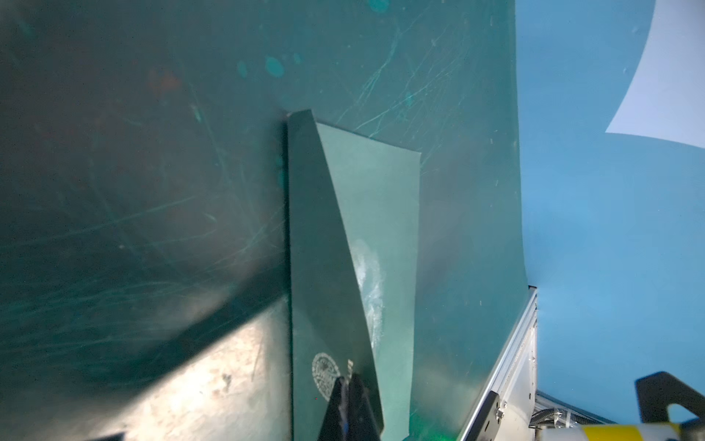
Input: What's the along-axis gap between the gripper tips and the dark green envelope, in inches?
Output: 3.3
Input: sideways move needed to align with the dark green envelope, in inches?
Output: 0.1 right
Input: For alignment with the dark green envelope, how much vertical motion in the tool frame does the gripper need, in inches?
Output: 1.9 up
